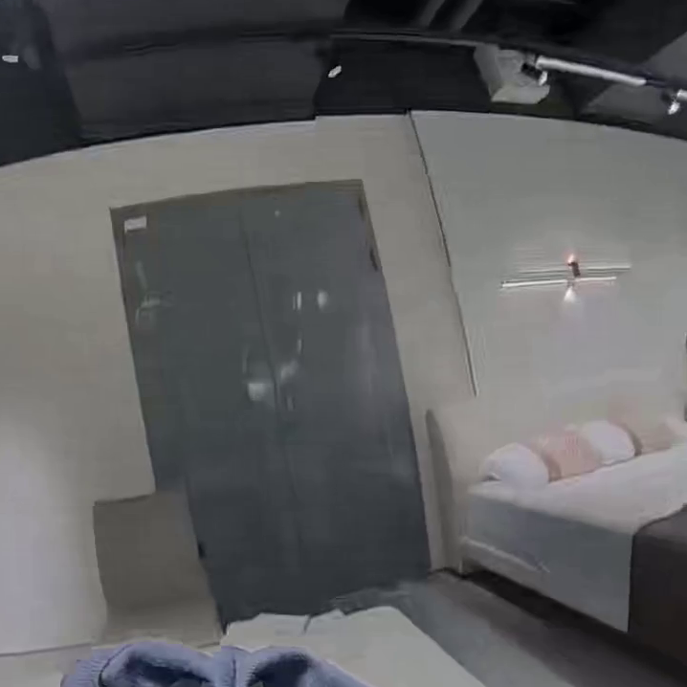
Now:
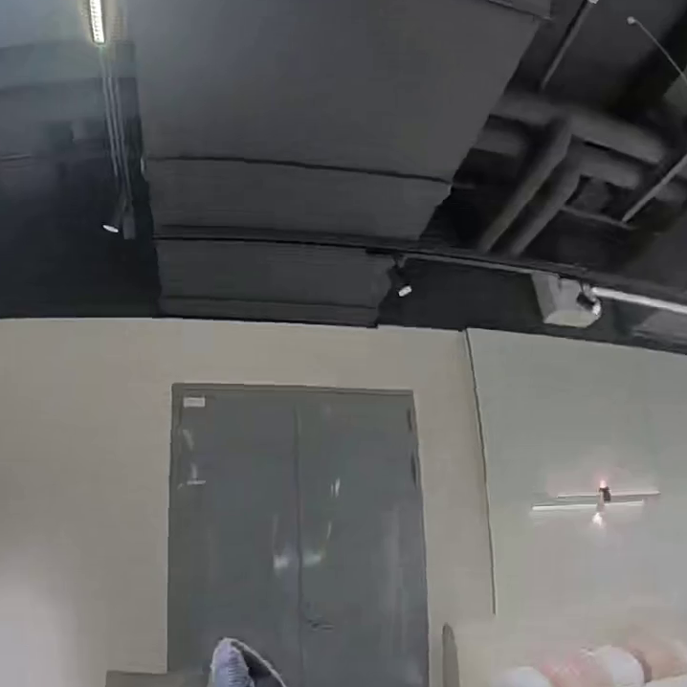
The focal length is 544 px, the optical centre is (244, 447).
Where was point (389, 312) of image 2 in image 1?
[325, 101]
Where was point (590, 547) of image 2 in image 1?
[565, 323]
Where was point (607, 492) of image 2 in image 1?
[576, 267]
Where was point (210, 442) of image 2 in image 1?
[158, 261]
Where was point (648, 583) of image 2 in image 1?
[628, 359]
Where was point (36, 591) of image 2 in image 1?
[14, 447]
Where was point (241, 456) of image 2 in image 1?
[193, 269]
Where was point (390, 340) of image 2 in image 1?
[330, 129]
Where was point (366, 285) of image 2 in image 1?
[296, 77]
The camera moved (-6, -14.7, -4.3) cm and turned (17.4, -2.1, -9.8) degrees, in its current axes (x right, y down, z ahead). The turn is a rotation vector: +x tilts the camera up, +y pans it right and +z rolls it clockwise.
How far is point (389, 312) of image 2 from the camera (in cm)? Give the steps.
In image 1: (325, 101)
Lens distortion: too large to triangulate
Estimated depth: about 339.6 cm
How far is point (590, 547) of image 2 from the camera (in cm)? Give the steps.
In image 1: (565, 323)
Lens distortion: too large to triangulate
Estimated depth: about 303.9 cm
